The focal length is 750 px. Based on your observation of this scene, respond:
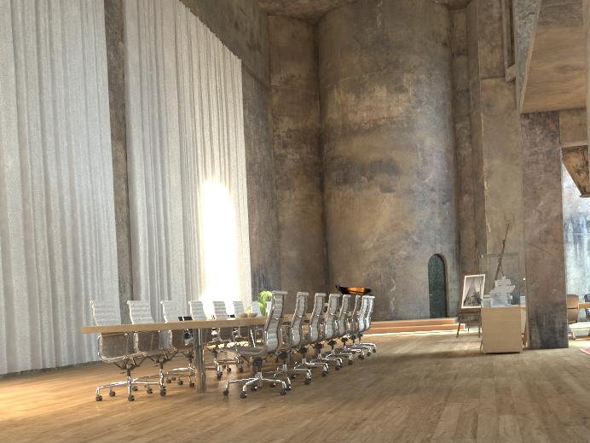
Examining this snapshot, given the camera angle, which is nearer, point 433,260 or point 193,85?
point 193,85

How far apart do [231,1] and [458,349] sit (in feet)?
50.3

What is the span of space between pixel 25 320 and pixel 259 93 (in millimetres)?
16153

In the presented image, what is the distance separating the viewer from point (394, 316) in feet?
85.0

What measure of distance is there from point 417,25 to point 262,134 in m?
6.67

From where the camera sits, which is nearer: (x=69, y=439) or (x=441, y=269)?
(x=69, y=439)

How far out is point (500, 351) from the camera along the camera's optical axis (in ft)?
36.9

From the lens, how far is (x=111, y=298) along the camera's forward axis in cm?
1477

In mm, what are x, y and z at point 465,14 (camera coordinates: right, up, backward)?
(6260, 7484, -28402)

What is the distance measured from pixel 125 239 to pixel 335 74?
46.4 ft

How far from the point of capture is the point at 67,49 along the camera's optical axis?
46.5 feet

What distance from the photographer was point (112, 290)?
14.8 metres

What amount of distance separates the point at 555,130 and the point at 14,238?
878 centimetres

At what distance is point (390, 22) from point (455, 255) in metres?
8.42

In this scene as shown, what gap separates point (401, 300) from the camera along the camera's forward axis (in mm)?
25954

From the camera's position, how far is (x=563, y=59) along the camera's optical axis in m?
9.79

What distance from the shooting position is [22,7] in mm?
12976

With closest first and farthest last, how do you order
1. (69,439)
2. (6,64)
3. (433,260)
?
(69,439)
(6,64)
(433,260)

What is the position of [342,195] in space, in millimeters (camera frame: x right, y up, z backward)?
(1714, 898, -27354)

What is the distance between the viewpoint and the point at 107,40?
16.1m

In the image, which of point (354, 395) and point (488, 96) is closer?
point (354, 395)

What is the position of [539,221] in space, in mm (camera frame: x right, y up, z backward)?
(3988, 3, -12192)

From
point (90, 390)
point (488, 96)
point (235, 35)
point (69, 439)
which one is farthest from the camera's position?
point (235, 35)
